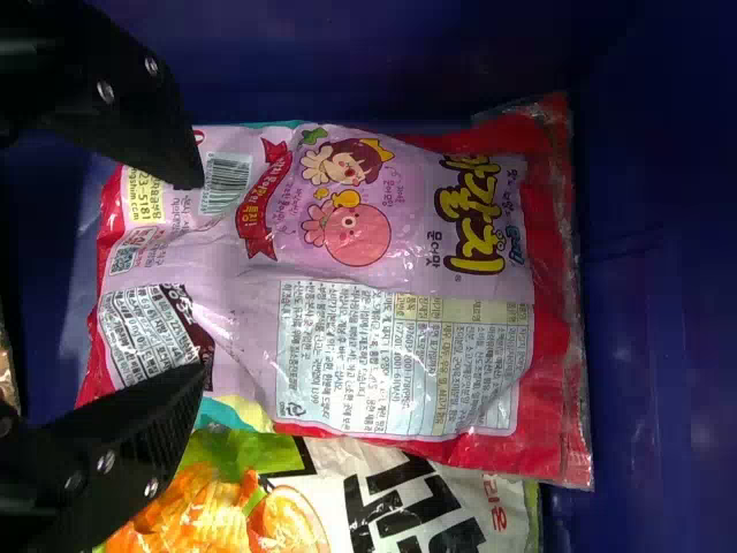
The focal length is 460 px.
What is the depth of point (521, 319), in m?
0.20
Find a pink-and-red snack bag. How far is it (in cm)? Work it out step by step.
Pixel: (366, 285)
Endpoints: (88, 322), (577, 291)
Size in the image = √((577 - 88)² + (322 - 291)²) = 490 px
Actual size ≈ 21.5 cm
Depth = focal length × actual size / size in the image = 460 × 21.5 / 490 = 20.2 cm
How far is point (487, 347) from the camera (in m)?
0.19
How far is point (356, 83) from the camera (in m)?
0.22
